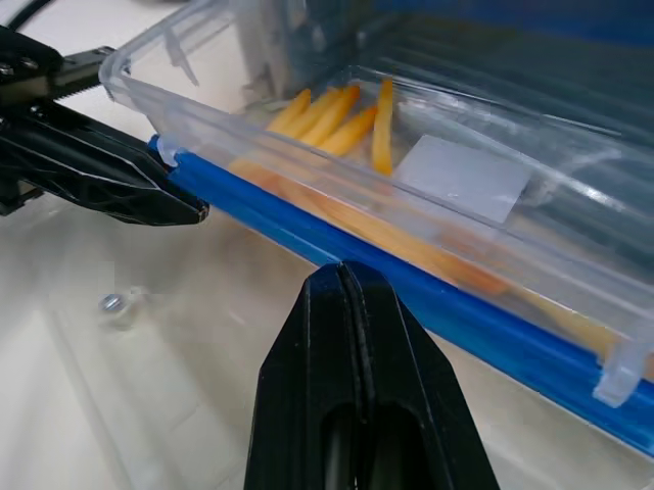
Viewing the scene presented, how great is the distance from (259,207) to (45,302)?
0.138 m

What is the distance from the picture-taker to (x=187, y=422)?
141mm

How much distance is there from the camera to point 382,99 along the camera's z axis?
16.7 cm

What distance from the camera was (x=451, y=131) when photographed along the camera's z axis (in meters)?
0.164

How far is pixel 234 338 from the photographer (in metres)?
0.161

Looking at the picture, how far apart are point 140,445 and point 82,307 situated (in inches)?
2.96

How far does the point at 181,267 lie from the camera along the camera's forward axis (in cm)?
18.9

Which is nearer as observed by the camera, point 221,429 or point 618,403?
point 618,403

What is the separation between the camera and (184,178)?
5.16 inches

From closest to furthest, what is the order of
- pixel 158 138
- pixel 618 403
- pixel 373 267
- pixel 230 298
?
pixel 618 403 < pixel 373 267 < pixel 158 138 < pixel 230 298

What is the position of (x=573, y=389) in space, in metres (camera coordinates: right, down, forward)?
(0.049, 0.028, 0.076)

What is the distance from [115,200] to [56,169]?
0.020m

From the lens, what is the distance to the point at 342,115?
16.8 centimetres

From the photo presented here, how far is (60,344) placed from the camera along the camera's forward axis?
170 millimetres

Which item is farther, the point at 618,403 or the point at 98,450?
the point at 98,450

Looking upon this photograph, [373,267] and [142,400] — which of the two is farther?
[142,400]

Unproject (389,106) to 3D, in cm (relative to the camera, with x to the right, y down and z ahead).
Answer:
(2.8, -5.5, 16.4)

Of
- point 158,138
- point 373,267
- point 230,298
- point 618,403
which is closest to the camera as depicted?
point 618,403

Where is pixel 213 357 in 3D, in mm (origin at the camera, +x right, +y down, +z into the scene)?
(-42, 45, 156)

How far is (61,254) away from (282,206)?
0.515 feet

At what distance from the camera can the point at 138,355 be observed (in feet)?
0.530

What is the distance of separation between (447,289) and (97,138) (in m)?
0.121

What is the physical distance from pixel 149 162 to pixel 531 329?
0.120 metres
